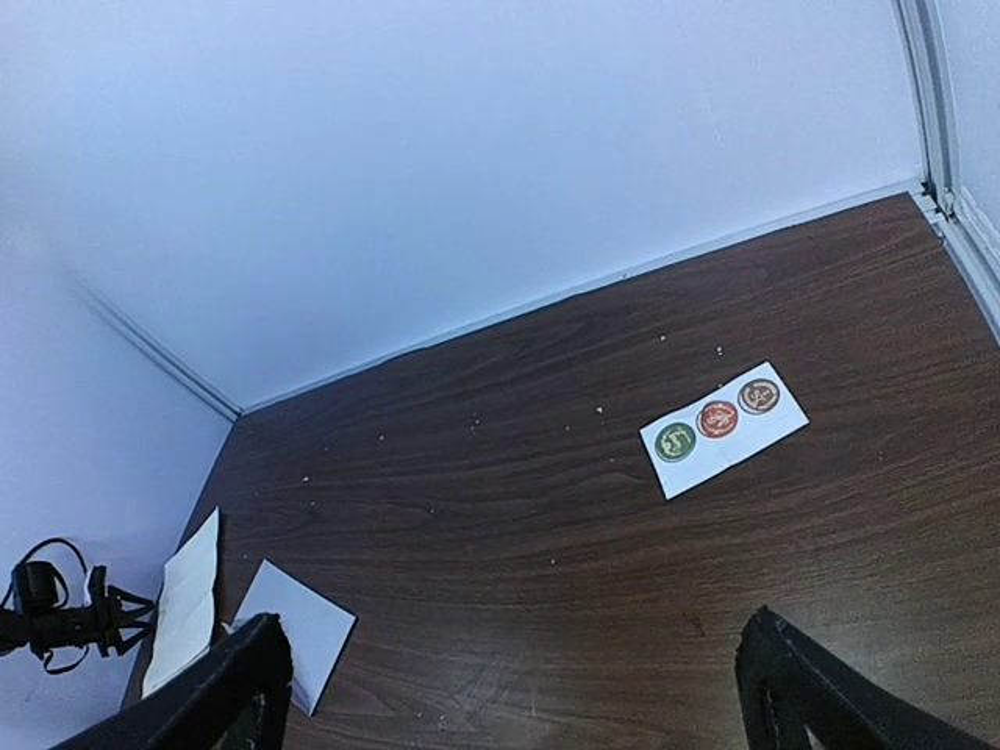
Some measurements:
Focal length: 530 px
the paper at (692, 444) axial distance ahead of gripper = 259 mm
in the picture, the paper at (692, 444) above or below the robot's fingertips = above
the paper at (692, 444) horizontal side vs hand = right
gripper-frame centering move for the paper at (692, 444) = 134 mm to the right, 112 mm down
